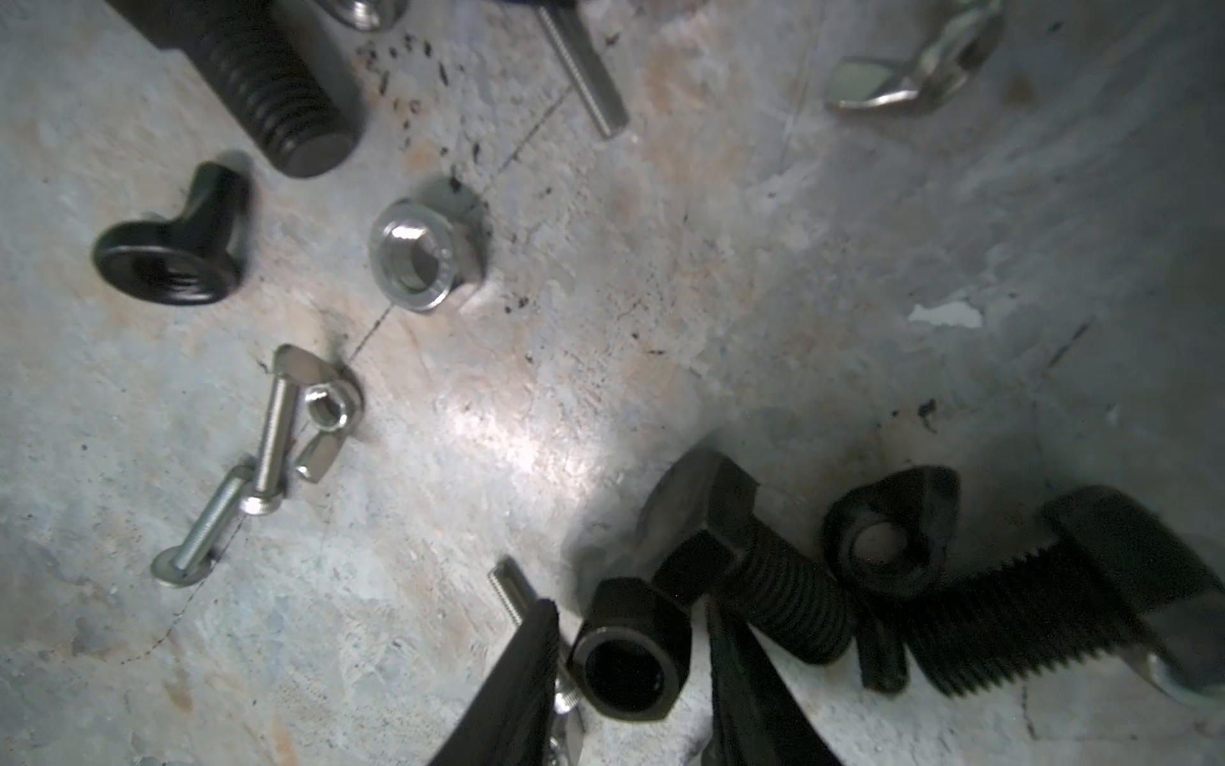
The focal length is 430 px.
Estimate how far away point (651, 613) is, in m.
0.084
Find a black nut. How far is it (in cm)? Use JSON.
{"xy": [635, 634], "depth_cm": 8.2}
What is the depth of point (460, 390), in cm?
9.6
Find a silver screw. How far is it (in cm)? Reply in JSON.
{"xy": [180, 567], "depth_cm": 11.4}
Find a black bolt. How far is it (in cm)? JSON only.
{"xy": [1116, 586], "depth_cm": 6.3}
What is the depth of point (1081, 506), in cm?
6.9
